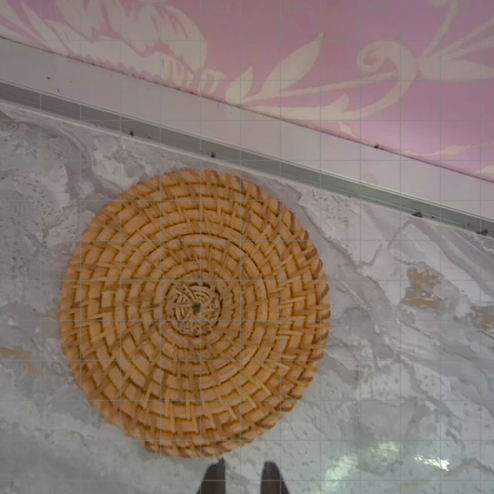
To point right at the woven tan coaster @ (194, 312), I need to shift 19 mm to the left and 18 mm up.
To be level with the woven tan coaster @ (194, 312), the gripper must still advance 58 mm.
